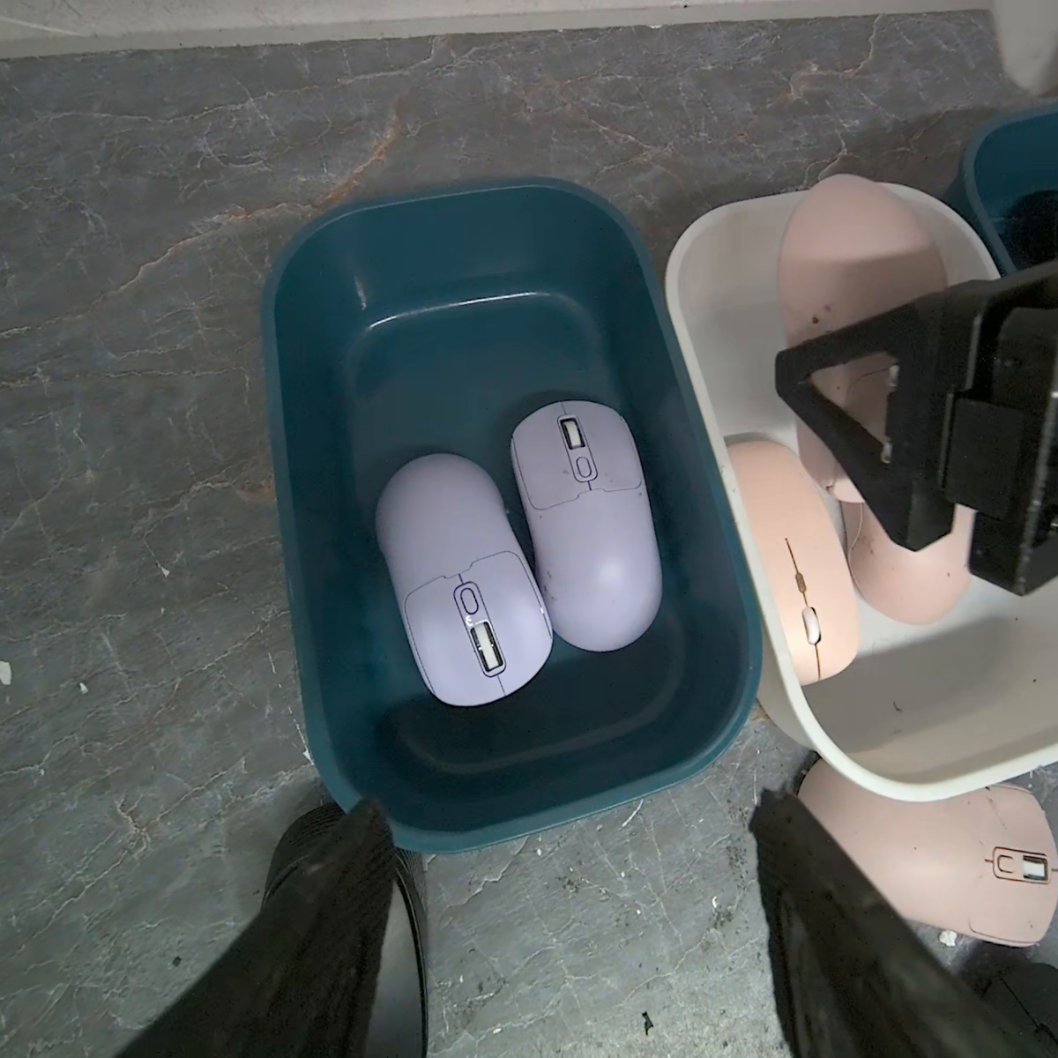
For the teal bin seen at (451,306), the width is 16.6 centimeters.
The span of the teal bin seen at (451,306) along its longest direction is 25.0 centimeters.
